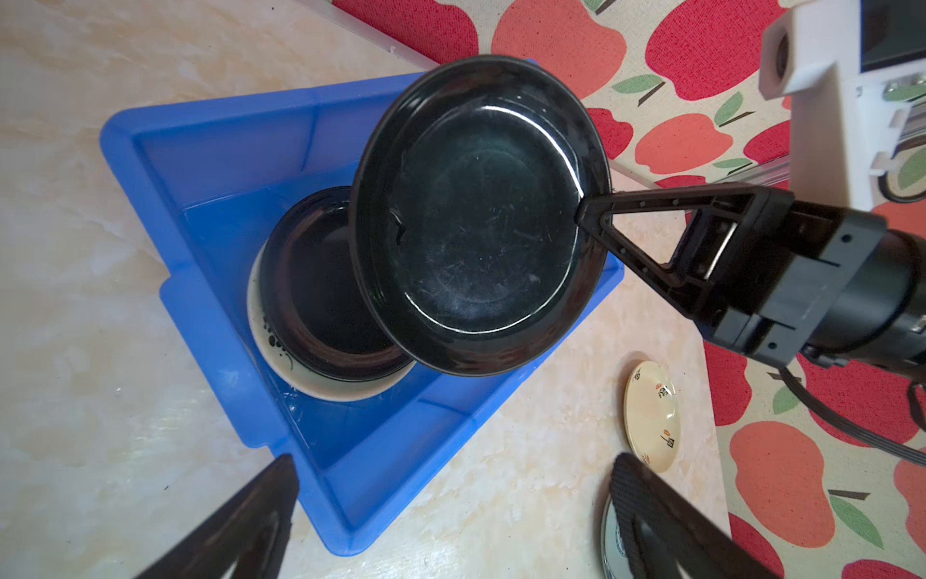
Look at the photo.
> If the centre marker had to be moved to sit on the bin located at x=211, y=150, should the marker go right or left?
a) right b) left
b
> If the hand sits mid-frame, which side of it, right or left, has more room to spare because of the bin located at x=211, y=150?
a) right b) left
a
